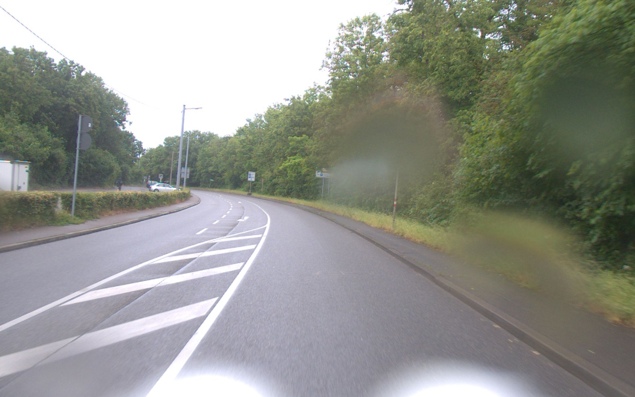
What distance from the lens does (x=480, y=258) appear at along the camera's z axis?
39.3 ft

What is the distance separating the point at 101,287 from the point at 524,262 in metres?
6.90

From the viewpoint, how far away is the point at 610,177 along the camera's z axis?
10276 millimetres

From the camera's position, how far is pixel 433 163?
25576mm

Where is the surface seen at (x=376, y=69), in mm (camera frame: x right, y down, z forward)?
(4662, -9704, 45231)

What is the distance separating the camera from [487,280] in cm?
962

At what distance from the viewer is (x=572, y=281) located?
8154 mm

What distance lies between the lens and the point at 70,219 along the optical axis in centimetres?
2034

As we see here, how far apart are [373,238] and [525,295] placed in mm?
9856

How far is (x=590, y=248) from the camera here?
1210cm

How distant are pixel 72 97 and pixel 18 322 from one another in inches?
3095

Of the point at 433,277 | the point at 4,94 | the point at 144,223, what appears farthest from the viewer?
the point at 4,94

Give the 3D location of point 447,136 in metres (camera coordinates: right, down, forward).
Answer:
(5.98, -2.73, 26.25)

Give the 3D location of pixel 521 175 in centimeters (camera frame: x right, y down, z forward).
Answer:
(524, -57, 1473)

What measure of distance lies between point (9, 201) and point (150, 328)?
39.1 feet

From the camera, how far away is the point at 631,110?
28.9 ft

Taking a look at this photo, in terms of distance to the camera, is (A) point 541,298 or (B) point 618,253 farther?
(B) point 618,253

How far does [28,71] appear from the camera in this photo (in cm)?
6748

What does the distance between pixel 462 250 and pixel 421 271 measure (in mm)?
2467

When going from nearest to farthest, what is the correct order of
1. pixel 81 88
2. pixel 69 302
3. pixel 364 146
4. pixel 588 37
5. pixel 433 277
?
pixel 69 302, pixel 588 37, pixel 433 277, pixel 364 146, pixel 81 88

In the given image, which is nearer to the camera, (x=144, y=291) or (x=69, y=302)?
(x=69, y=302)

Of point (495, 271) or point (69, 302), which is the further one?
point (495, 271)

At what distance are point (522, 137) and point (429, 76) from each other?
19.3 m
